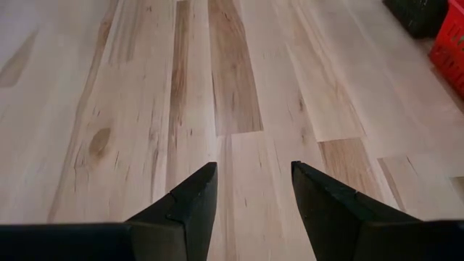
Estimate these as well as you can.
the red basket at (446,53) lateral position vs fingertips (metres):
right: 0.187
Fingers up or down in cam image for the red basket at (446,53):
up
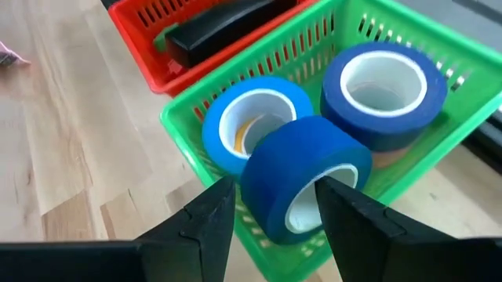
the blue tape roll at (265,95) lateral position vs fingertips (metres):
left: 0.005
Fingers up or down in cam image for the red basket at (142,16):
up
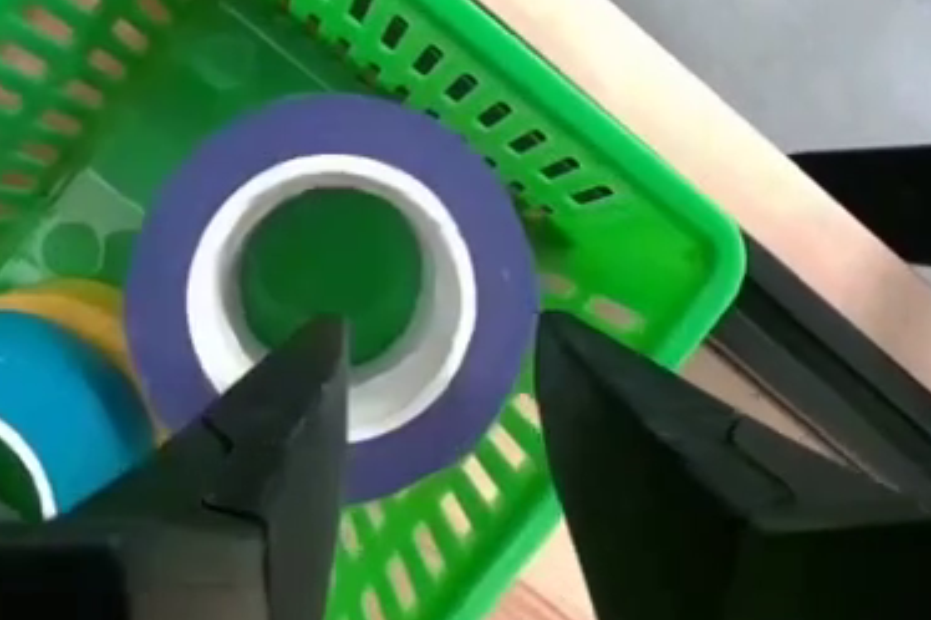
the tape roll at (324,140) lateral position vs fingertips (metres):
left: 0.018
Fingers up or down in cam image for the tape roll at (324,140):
up
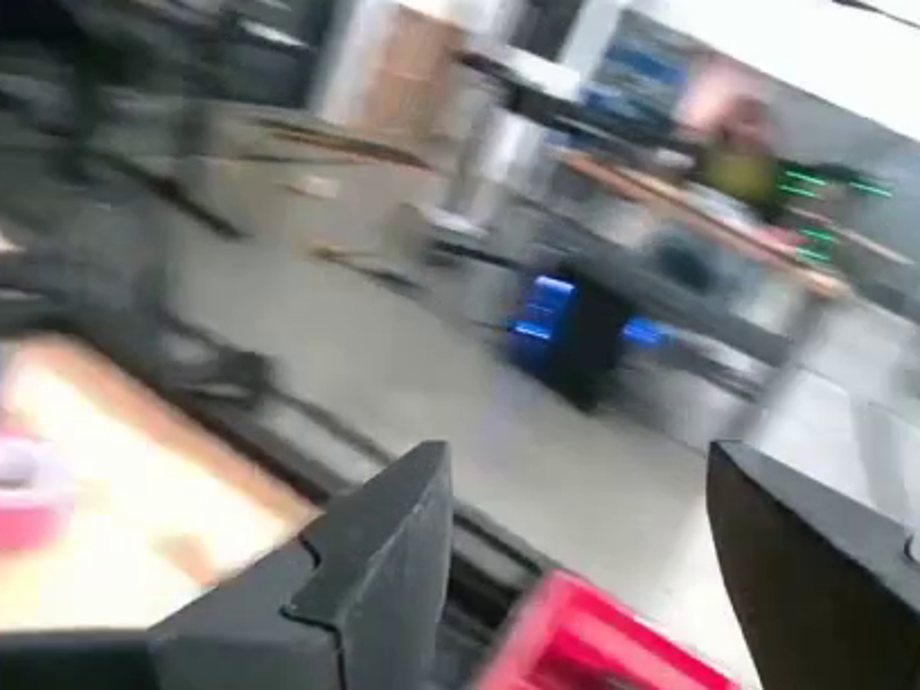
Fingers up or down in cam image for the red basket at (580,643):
down
